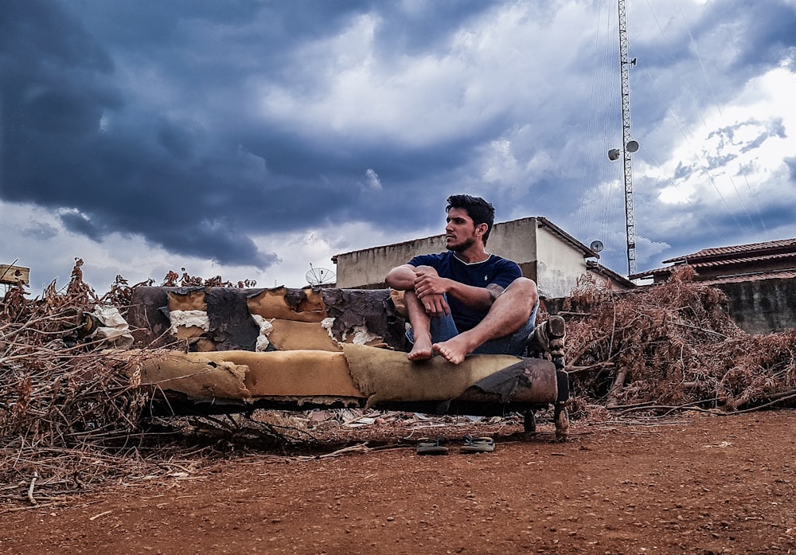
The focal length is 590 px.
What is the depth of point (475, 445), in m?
2.939
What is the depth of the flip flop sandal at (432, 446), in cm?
291.4
